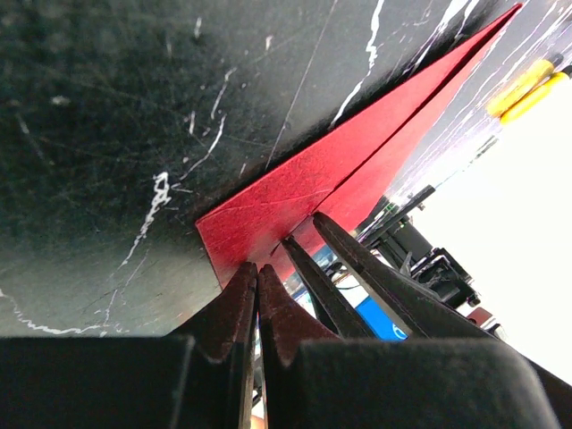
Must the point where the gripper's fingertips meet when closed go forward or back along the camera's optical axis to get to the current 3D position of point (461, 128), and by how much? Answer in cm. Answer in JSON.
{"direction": "forward", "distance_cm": 12.4}

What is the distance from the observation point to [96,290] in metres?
0.08

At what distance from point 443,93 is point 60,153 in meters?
0.13

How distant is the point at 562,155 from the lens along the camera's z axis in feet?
2.04

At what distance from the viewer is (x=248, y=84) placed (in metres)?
0.06

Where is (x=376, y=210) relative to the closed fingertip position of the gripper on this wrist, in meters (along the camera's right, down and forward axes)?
(0.086, -0.022, 0.173)

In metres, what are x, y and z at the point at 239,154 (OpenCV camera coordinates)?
(-0.009, -0.012, 0.074)

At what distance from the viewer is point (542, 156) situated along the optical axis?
0.64m

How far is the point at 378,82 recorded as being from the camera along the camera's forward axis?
0.10 m

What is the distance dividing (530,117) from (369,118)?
64.6cm

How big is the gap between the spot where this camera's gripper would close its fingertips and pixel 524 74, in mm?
239

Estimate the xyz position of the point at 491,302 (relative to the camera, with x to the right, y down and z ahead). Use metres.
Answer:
(0.428, 0.185, 0.831)

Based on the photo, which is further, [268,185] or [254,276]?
[254,276]

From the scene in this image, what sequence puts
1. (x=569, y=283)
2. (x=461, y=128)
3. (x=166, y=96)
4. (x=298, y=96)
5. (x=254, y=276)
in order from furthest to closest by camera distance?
(x=569, y=283)
(x=461, y=128)
(x=254, y=276)
(x=298, y=96)
(x=166, y=96)

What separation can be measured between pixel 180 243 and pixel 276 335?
0.03 meters

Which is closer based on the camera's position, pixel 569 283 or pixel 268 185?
pixel 268 185

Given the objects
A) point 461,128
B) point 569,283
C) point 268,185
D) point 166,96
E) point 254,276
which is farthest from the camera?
point 569,283

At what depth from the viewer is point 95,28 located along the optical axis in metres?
0.03

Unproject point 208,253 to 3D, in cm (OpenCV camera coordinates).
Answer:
(-2.1, 1.1, 10.6)

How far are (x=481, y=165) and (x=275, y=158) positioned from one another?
0.74 m

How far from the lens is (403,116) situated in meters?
0.13

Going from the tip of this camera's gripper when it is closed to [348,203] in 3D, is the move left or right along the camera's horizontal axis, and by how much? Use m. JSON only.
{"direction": "right", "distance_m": 0.042}

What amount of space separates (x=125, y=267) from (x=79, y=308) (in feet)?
0.04

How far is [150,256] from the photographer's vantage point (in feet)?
0.27

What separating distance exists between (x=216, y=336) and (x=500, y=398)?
54 millimetres

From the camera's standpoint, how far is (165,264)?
92 millimetres

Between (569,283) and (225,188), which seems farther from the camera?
(569,283)
